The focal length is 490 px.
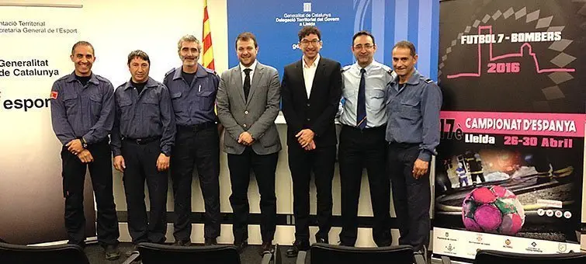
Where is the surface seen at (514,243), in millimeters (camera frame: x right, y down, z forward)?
(1510, 760, 3324)

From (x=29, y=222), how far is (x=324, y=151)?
2.46 metres

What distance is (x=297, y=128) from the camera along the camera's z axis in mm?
3643

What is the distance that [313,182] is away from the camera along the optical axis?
13.0ft

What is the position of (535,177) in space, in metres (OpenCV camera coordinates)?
(1.59, 0.30, 3.20)

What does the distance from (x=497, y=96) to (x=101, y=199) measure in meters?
3.05

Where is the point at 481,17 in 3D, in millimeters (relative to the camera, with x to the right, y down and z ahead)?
(1249, -758, 3225)

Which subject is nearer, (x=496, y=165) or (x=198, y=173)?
(x=496, y=165)

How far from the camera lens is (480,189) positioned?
3.37 m

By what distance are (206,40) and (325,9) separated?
1431 millimetres

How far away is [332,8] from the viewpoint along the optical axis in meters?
5.56

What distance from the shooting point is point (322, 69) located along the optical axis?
144 inches

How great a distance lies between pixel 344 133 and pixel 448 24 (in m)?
1.08

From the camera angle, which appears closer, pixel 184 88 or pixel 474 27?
pixel 474 27

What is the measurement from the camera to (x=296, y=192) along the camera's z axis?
379cm

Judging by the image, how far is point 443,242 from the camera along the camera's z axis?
3559 millimetres

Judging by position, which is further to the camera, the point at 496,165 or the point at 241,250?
the point at 241,250

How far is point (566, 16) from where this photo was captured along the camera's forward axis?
296 centimetres

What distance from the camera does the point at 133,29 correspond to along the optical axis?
579cm

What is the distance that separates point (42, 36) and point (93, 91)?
0.59m

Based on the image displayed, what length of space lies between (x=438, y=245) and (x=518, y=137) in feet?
3.21
